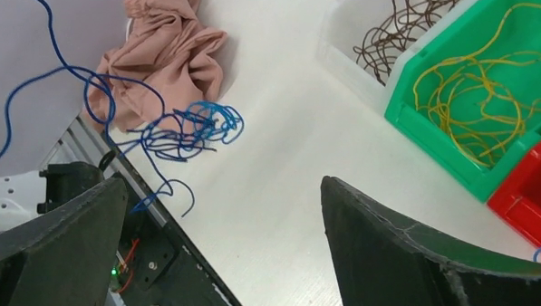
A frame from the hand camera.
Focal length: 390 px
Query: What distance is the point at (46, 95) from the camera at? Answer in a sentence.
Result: The camera is 68.1 centimetres from the point at (46, 95).
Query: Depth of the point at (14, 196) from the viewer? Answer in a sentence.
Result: It's roughly 40.7 centimetres from the lens.
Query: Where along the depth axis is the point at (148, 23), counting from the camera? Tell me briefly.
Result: 60.3 centimetres from the camera.
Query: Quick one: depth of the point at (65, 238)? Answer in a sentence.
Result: That's 9.0 centimetres.
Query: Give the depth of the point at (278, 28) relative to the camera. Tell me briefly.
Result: 56.9 centimetres, roughly.
